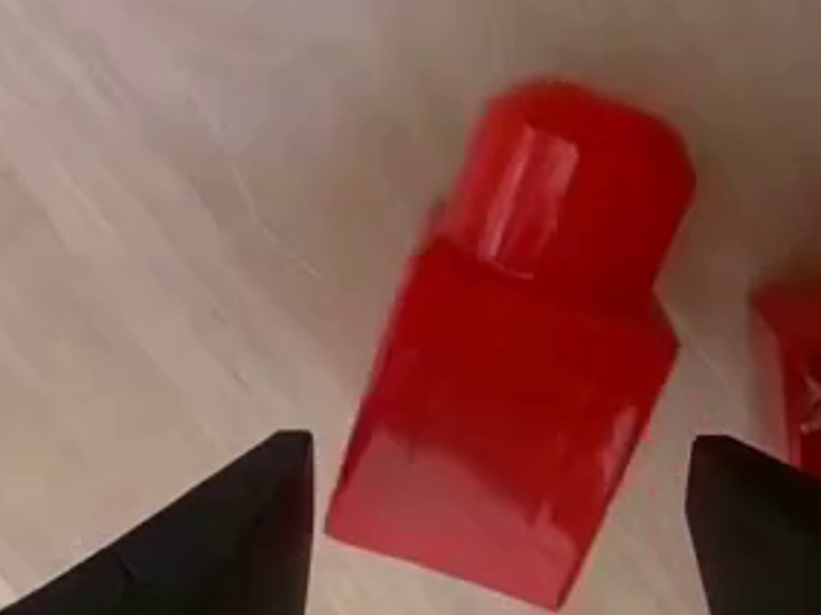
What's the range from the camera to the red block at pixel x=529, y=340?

About 10.9 centimetres

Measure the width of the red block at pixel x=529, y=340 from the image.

About 3.2 centimetres

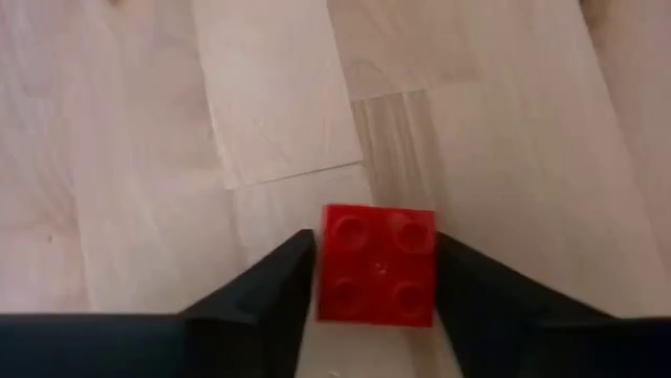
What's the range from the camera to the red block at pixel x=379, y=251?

About 9.6 centimetres

